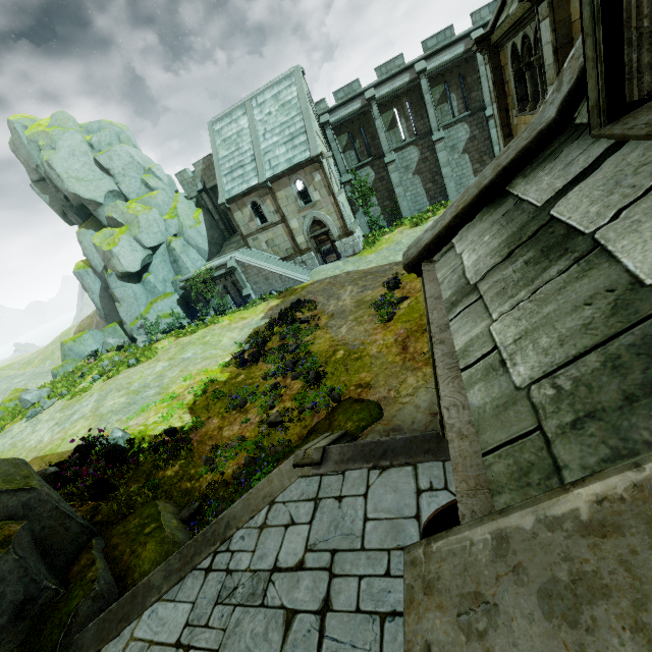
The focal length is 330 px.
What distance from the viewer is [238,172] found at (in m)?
25.0

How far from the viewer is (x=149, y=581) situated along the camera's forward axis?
6531 mm

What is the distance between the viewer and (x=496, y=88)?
10336mm

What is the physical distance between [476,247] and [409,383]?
7.23 meters

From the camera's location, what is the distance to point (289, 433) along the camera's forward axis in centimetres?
1043

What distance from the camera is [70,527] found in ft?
26.6

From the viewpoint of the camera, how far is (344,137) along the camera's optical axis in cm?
2588

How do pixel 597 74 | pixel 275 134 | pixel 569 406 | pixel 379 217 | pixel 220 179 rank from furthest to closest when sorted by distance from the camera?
pixel 379 217
pixel 220 179
pixel 275 134
pixel 597 74
pixel 569 406

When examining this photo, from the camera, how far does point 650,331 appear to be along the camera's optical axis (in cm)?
137

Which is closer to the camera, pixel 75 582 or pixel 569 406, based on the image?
pixel 569 406

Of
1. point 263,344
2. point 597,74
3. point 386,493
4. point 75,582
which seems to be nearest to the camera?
point 597,74

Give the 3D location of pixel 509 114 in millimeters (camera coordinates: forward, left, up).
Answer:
(10836, -6112, 7026)

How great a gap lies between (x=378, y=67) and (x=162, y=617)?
33637 millimetres

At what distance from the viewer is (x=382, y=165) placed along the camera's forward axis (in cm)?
2628

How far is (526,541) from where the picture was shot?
104cm

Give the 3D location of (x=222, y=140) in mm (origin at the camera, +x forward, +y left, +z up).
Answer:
(25953, 8232, 14801)

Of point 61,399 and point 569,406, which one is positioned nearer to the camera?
point 569,406

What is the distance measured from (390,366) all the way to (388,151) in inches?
820

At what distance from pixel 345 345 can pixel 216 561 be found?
349 inches

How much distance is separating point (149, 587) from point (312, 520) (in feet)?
11.5

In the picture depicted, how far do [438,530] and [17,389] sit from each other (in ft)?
111

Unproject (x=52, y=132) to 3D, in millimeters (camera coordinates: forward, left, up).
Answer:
(27109, 22746, 16054)

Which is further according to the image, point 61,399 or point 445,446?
point 61,399
